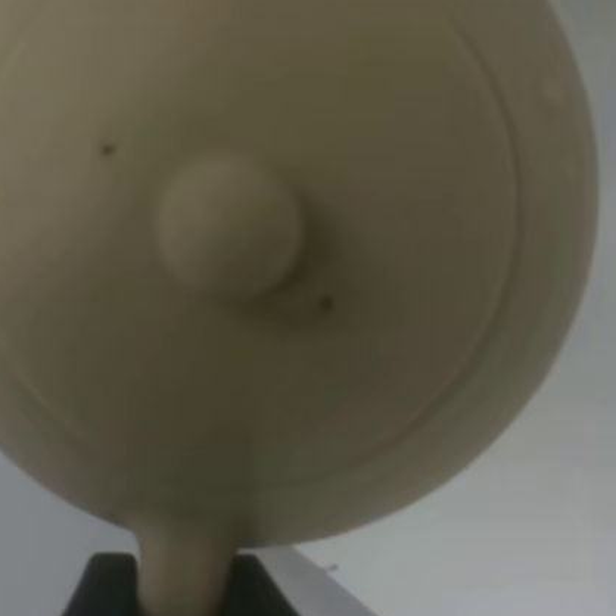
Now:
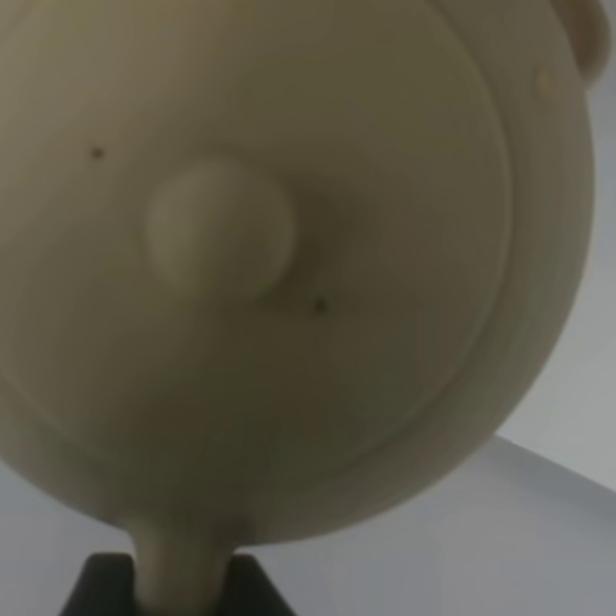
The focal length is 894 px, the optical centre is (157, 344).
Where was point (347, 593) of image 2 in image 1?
out of view
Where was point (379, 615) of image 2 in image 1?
[7, 576]
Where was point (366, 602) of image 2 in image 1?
out of view
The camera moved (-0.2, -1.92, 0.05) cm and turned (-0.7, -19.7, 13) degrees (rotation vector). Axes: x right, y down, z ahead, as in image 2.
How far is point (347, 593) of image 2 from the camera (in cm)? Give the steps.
Same point in image 1: out of view, so can't triangulate
Depth ≈ 32.6 cm
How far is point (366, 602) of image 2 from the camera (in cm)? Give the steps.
Same point in image 1: out of view, so can't triangulate
Depth ≈ 32.7 cm
